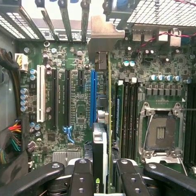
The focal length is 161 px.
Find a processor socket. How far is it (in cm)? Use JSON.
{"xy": [162, 132], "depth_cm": 27.2}
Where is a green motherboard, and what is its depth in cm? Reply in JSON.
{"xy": [76, 110], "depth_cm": 26.0}
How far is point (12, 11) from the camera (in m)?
0.151
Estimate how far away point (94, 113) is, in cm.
25.6
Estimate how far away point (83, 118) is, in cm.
26.2
